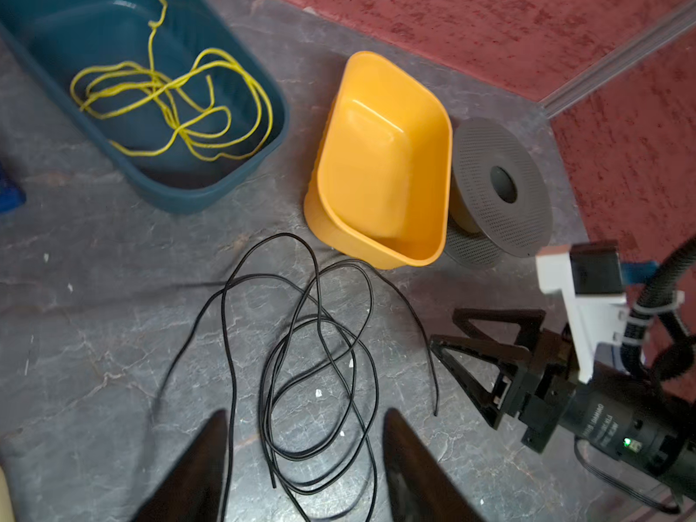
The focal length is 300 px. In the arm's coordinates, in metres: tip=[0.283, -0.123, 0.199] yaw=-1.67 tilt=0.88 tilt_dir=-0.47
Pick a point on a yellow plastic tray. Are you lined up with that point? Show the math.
Yellow plastic tray: at (376, 200)
Going straight down, the gripper lands at: (214, 392)
Offset right in the picture: about 0.189 m
Offset up in the picture: about 0.214 m
Picture right, in the arm's axes = (cos(yaw), sin(yaw)) = (cos(-1.67), sin(-1.67)) = (-0.099, -0.995)
Picture up, in the arm's axes = (-sin(yaw), cos(yaw)) = (0.995, -0.099)
Move = offset right * picture right + offset up * picture up = 0.189 * (-0.099, -0.995) + 0.214 * (0.995, -0.099) = (0.194, -0.209) m
Goal = tip + move = (0.283, -0.123) + (0.194, -0.209) = (0.477, -0.332) m
Length of the move = sqrt(0.194^2 + (-0.209)^2) = 0.285 m
Lined up (within 0.02 m)? 0.285 >= 0.02, so no
